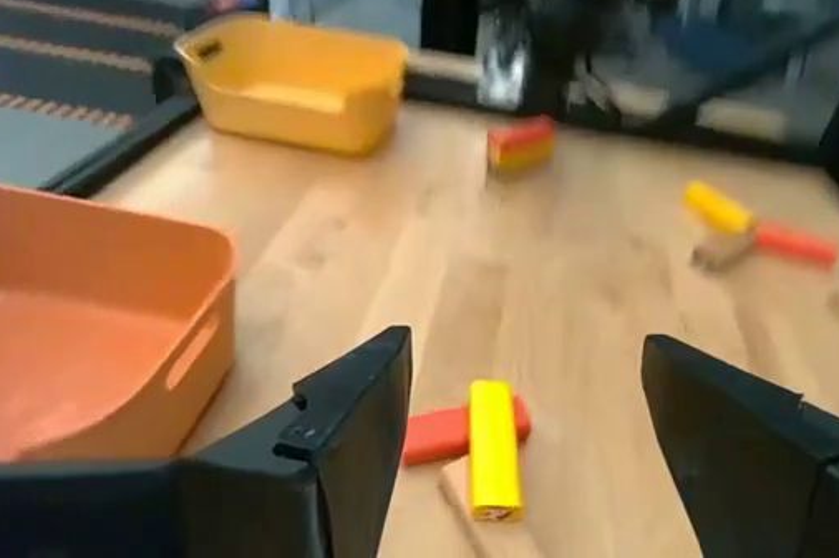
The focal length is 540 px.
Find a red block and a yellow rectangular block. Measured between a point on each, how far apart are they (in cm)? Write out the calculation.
Red block: at (438, 431), depth ≈ 30.2 cm
Yellow rectangular block: at (493, 428), depth ≈ 28.8 cm
Gap across the image ≈ 3.1 cm
Depth gap = 30.2 - 28.8 = 1.4 cm
Straight-line distance = √(gap across the image² + depth gap²) = √(3.1² + 1.4²) = 3.4 cm
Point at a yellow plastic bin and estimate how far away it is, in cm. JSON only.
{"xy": [297, 85], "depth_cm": 62.3}
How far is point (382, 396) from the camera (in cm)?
8.3
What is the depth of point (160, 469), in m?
0.035
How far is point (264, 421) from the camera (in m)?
0.067
